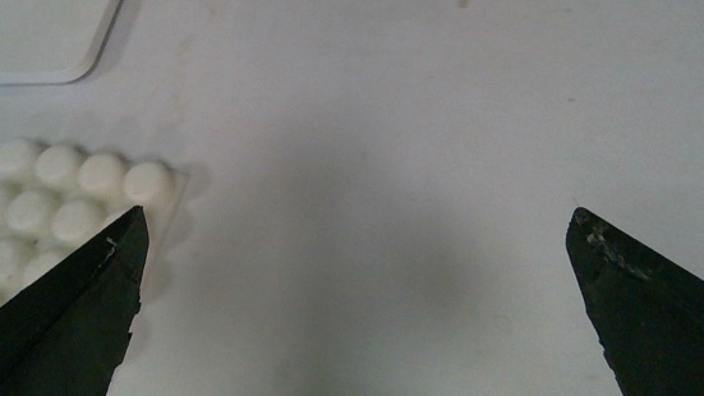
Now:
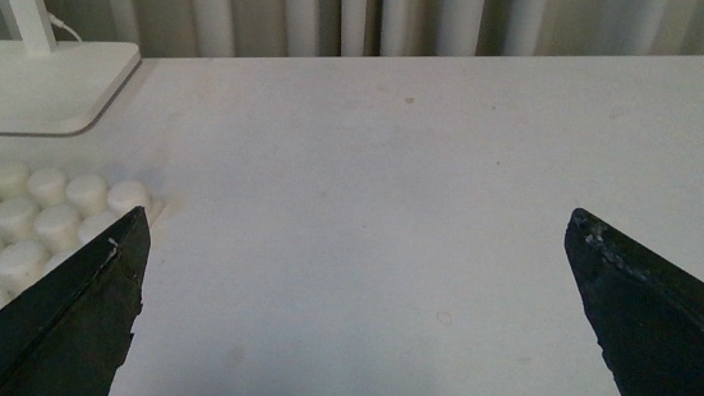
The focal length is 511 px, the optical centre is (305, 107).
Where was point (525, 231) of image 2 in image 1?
[600, 202]
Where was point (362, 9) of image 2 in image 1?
out of view
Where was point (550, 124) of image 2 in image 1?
[637, 31]
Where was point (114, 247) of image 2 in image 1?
on the gripper
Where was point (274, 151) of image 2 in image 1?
[303, 91]
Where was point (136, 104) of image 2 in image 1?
[140, 26]
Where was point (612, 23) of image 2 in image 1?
out of view
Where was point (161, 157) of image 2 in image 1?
[177, 107]
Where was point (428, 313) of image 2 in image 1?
[486, 319]
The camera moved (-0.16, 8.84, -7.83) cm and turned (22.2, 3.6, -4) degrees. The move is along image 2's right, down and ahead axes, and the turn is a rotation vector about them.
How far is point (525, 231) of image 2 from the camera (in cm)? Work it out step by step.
Match in image 1: (600, 202)
Lens distortion: small
With the camera's turn undone = (600, 202) rotated by (-22.2, -3.6, 4) degrees = (589, 451)
Shift in y = 451 − 231 = 220 px
Pixels from centre = 451 − 107 = 344 px
Depth = (focal length × move down − pixels from centre × move ahead) ÷ shift = (511 × 8.84 − 344 × (-7.83)) ÷ 220 = (4517.24 − (-2693.52)) ÷ 220 = 7210.76 ÷ 220 = 32.8 cm
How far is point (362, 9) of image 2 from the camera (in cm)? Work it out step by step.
Match in image 1: out of view, so can't triangulate
Estimated depth ≈ 55.0 cm
